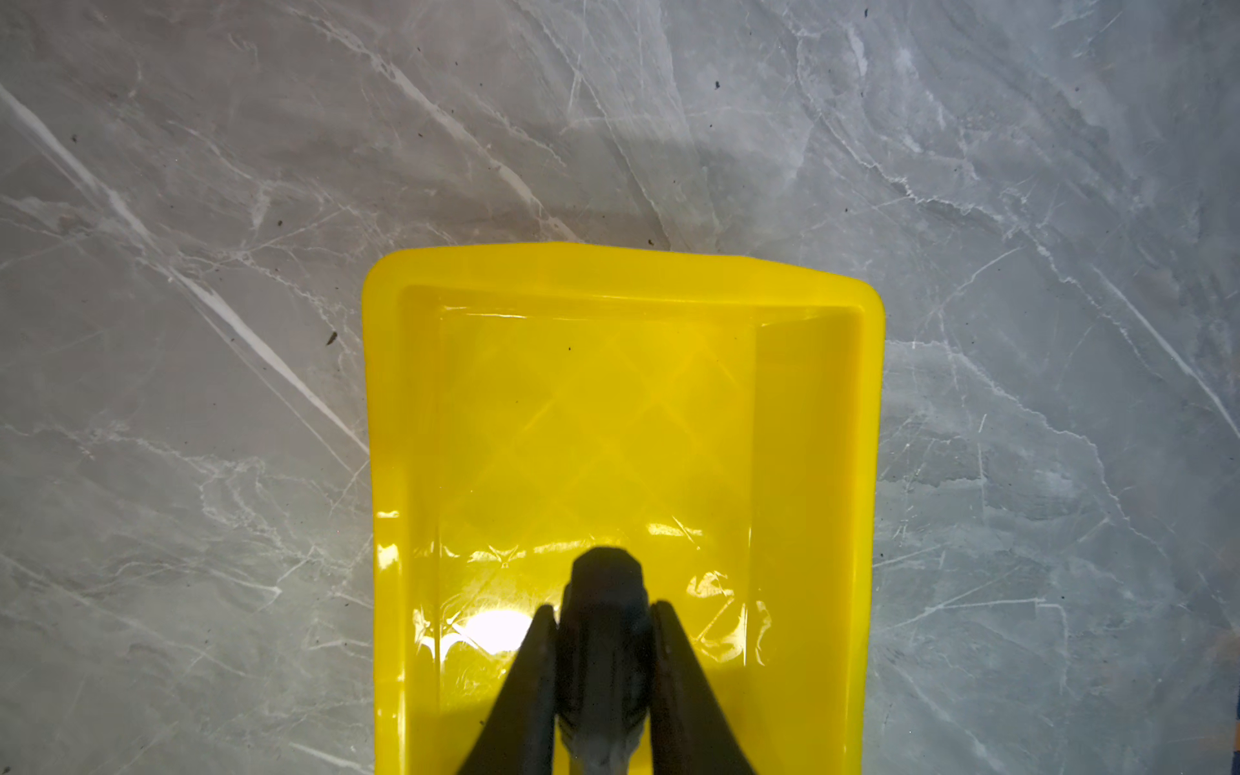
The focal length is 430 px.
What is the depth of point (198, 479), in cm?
18.2
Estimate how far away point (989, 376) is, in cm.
27.6
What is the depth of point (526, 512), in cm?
20.9
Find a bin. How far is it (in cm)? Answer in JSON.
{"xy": [605, 268], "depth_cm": 14.1}
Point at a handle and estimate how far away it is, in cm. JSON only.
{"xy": [608, 624], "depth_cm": 8.0}
